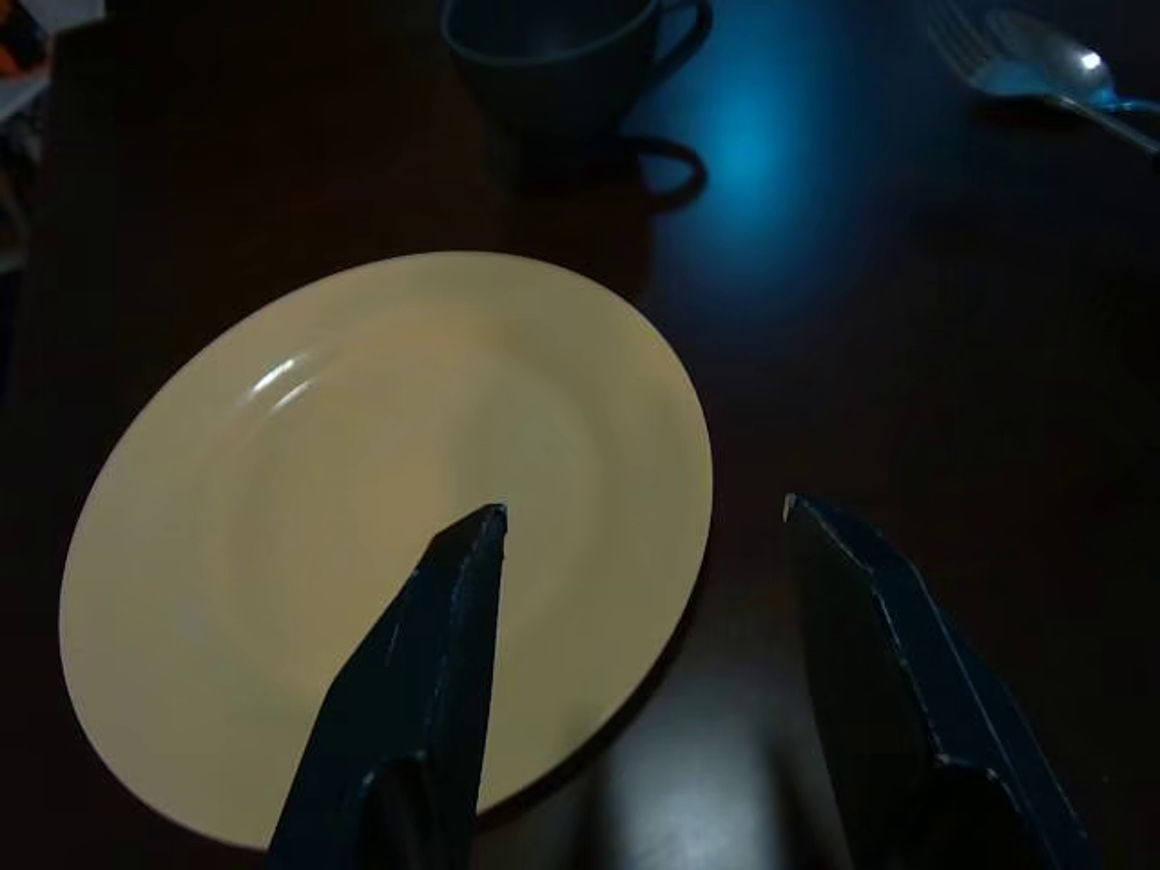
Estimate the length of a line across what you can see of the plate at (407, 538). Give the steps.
Physical size ≈ 21.2 cm
Edges: (60, 600), (712, 485)
Size in pixels = √((712 - 60)² + (600 - 485)²) = 662 px
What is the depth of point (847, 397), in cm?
24.3
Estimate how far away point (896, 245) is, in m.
0.277
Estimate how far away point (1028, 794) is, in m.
0.062
